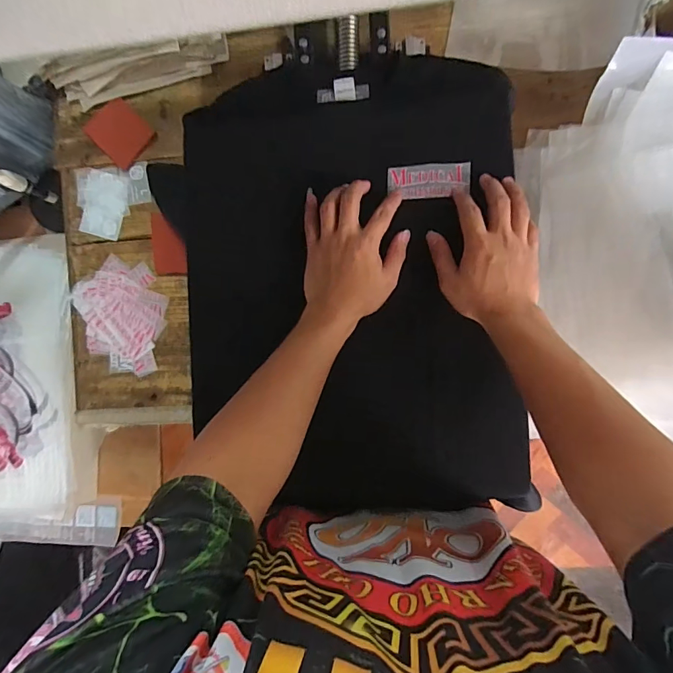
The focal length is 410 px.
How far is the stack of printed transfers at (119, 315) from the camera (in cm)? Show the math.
Endpoints: (114, 255), (114, 372)
True size ≈ 18.3 cm
Size in the image = 372 - 255 = 117 px
Depth = focal length * true size / size in the image = 410 * 18.3 / 117 = 64.1 cm
